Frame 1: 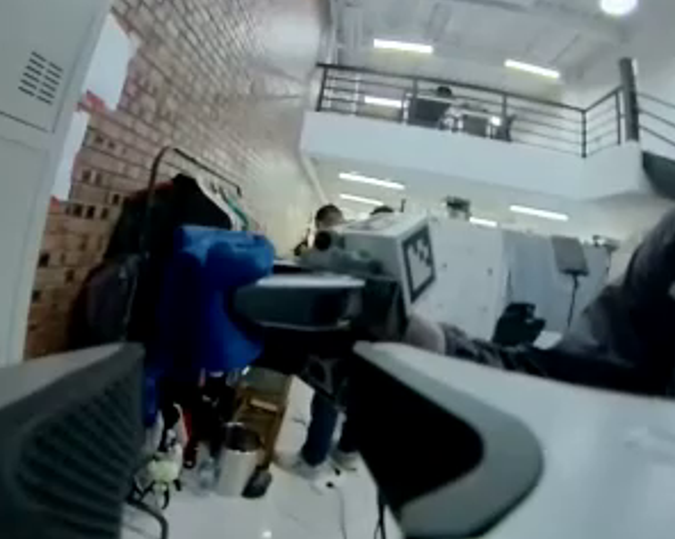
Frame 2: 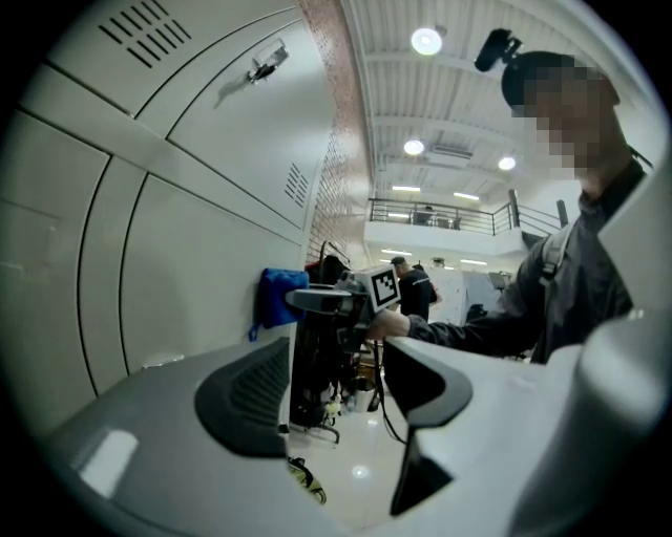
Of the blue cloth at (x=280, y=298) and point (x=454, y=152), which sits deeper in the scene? Point (x=454, y=152)
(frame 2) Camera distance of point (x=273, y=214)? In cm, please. 21.7 centimetres
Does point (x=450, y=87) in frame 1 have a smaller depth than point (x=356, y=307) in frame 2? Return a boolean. False
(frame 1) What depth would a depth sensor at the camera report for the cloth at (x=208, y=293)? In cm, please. 17.4 centimetres
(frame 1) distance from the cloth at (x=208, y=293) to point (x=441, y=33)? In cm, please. 655.4 centimetres
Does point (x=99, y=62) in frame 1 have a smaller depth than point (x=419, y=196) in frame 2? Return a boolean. True
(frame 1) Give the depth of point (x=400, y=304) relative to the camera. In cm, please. 27.3 centimetres
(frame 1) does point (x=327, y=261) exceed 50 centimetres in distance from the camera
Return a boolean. False
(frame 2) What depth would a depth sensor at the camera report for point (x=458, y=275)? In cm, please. 362.5 centimetres
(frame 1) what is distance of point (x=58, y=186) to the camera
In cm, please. 83.9 centimetres
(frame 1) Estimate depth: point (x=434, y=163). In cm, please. 480.3 centimetres
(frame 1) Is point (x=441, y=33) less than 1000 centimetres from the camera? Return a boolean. True
